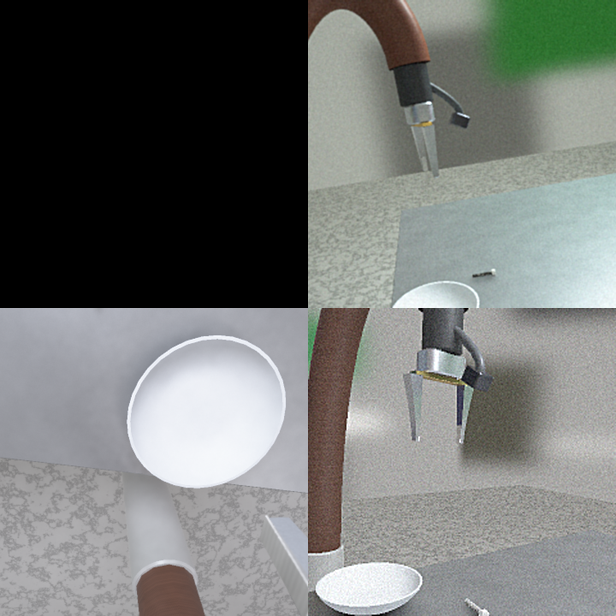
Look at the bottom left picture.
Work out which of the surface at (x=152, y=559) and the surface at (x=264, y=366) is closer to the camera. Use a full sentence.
From the camera's viewpoint, the closer of the surface at (x=152, y=559) and the surface at (x=264, y=366) is the surface at (x=264, y=366).
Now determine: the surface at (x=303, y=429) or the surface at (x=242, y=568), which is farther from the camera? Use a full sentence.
Depth comparison of the surface at (x=303, y=429) and the surface at (x=242, y=568): the farther is the surface at (x=242, y=568).
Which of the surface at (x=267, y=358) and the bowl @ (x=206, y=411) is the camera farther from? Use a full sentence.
Of the pair the surface at (x=267, y=358) and the bowl @ (x=206, y=411), the one farther out is the bowl @ (x=206, y=411).
